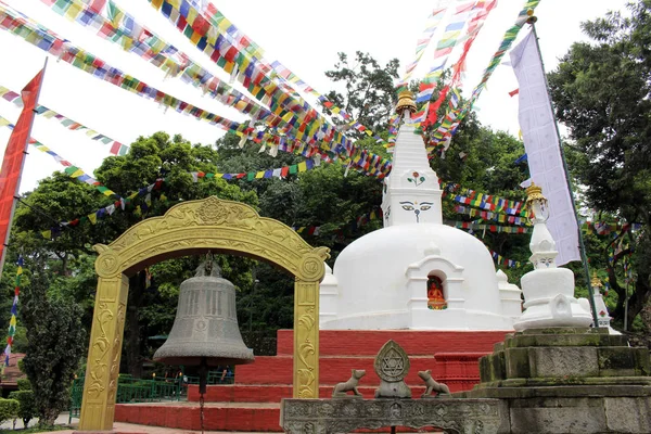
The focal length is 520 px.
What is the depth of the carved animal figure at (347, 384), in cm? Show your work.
Edges: (332, 394), (361, 394)
Physical size: about 26.1 cm
Size in pixels = 361 - 332 = 29 px
Depth = focal length * physical size / size in pixels = 520 * 26.1 / 29 = 468.0 cm
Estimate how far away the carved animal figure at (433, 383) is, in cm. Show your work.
Edges: (418, 372), (449, 394)
Physical size: about 34.7 cm
Size in pixels = sqrt((449 - 418)^2 + (394 - 372)^2) = 38 px
Depth = focal length * physical size / size in pixels = 520 * 34.7 / 38 = 474.8 cm
